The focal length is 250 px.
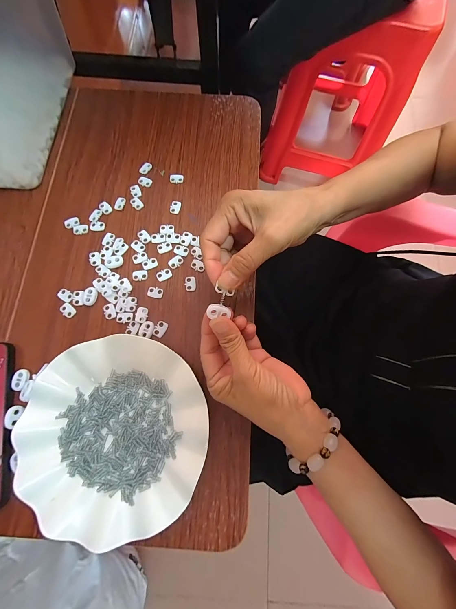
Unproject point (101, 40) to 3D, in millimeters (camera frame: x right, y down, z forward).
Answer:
(-583, -1218, 1140)

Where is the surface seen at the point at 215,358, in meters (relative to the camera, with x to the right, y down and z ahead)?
(-0.012, 0.052, 0.241)

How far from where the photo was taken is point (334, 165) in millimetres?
821

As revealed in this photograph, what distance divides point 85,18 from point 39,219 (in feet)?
4.601

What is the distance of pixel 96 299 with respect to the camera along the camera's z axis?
0.987 feet

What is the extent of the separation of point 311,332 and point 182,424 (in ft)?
0.854

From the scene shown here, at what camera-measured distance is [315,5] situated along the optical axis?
499 millimetres

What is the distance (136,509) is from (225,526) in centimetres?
8.8

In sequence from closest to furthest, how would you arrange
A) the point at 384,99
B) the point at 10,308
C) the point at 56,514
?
the point at 56,514 → the point at 10,308 → the point at 384,99

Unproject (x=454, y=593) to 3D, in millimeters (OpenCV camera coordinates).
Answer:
(183, 233, 199)

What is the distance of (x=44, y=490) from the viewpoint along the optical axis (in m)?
0.238

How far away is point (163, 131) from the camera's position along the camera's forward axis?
37.1 centimetres

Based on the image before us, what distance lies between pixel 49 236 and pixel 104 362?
0.190 metres

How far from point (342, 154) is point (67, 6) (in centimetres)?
130.9

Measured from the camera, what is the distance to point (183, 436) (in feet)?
0.828

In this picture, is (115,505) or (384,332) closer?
(115,505)

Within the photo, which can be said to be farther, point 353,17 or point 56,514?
point 353,17

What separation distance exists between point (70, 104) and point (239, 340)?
1.465 feet

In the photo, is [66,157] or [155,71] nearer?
[66,157]

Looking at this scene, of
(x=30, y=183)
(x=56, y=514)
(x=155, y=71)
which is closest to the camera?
(x=56, y=514)

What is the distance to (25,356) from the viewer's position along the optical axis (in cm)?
28.5

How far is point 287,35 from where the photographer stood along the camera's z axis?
1.728 feet

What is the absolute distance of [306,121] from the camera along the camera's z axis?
1062mm
